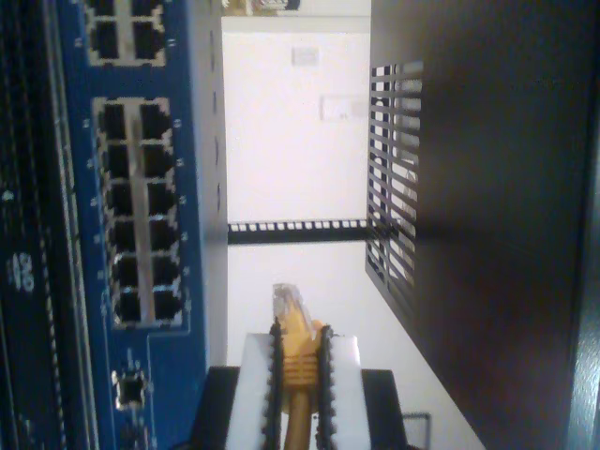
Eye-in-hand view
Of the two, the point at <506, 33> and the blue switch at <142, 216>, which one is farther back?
point at <506, 33>
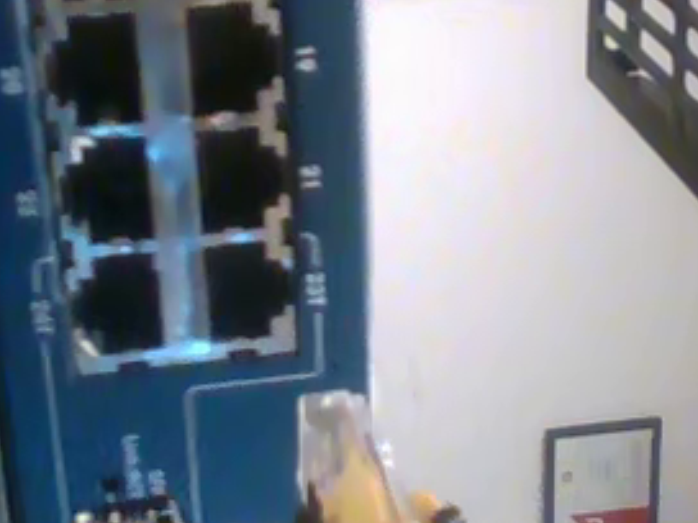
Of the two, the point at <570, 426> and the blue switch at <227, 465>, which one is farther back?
point at <570, 426>
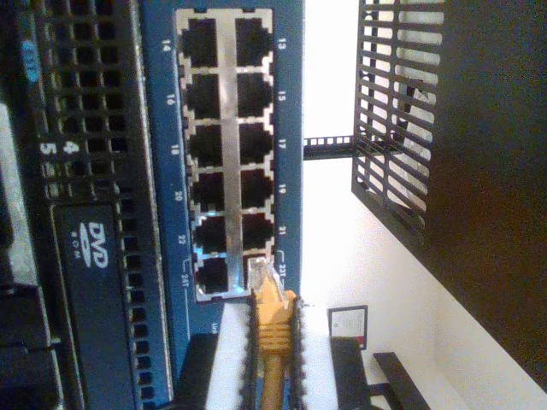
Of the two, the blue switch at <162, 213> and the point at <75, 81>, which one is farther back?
blue switch at <162, 213>
